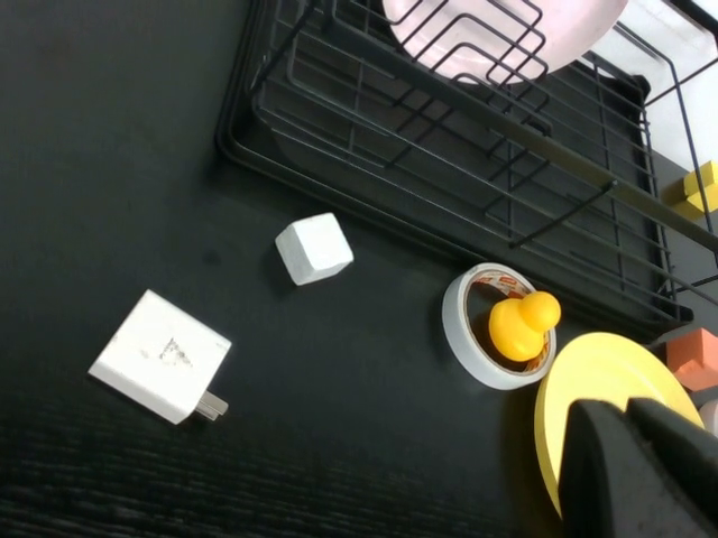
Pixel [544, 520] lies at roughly forty-six centimetres from the camera.
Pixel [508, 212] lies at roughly fifty-six centimetres from the camera.
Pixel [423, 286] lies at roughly fifty centimetres from the camera.
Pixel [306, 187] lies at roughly forty-seven centimetres from the camera.
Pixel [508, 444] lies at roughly forty-seven centimetres from the camera.
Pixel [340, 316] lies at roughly forty-five centimetres from the camera.
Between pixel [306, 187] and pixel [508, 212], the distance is eighteen centimetres.
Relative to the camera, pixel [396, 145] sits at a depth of fifty-three centimetres.
